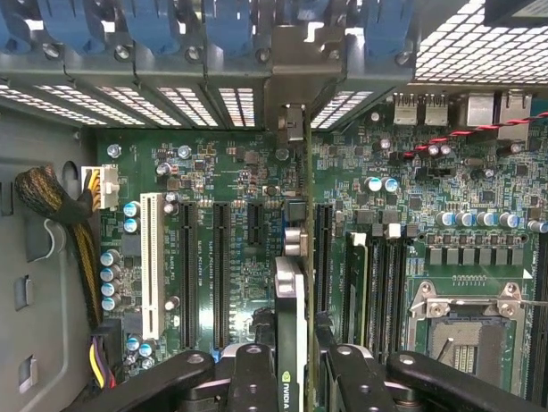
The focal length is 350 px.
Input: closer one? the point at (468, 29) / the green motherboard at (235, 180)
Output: the point at (468, 29)
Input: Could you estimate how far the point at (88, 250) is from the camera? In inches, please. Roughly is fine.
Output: about 8 in
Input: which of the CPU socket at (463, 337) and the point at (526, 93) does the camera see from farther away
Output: the CPU socket at (463, 337)
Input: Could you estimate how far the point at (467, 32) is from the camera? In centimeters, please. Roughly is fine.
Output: about 12 cm
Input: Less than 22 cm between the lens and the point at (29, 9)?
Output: yep
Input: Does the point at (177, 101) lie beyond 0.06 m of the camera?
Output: yep
